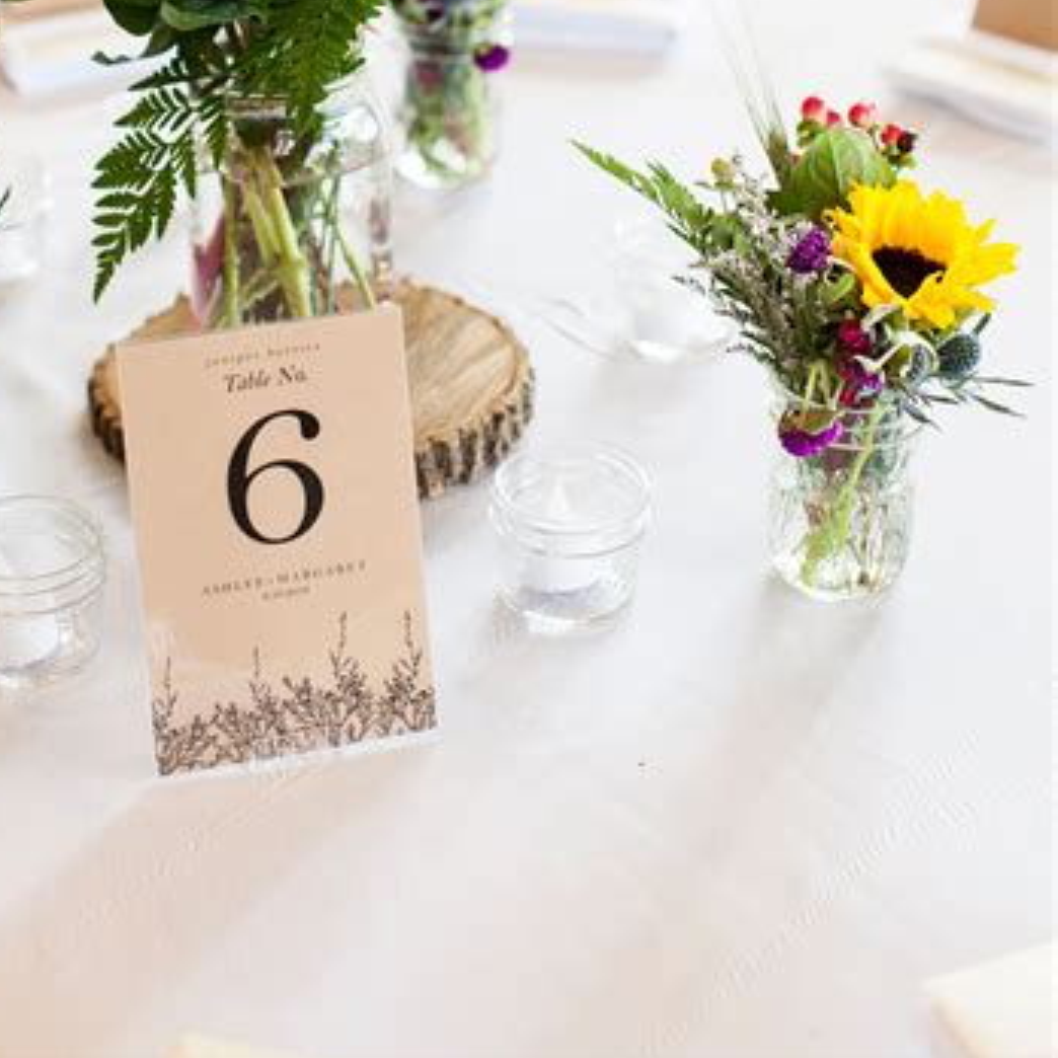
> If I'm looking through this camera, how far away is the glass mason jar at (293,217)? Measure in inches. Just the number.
60.5
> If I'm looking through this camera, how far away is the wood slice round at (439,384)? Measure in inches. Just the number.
64.4
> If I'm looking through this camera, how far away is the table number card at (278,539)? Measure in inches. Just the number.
56.8
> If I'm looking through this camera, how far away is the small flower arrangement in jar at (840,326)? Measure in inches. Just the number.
57.2
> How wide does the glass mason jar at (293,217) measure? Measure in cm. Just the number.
9.1
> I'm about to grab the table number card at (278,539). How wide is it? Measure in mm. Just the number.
109
